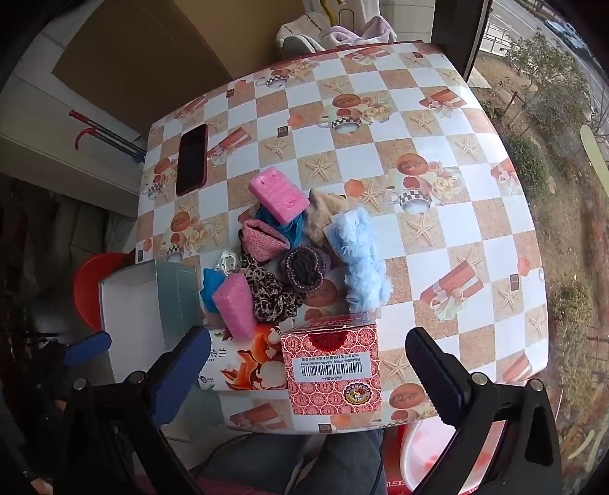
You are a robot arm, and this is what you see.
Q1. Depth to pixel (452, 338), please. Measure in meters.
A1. 0.280 m.

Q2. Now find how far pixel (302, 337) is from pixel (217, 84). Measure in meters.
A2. 0.807 m.

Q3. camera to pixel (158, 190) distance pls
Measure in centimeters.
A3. 43.7 cm.

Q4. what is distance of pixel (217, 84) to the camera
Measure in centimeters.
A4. 57.2 cm.

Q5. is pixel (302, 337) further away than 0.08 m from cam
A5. Yes.

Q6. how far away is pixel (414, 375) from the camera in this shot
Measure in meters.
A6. 0.284 m.

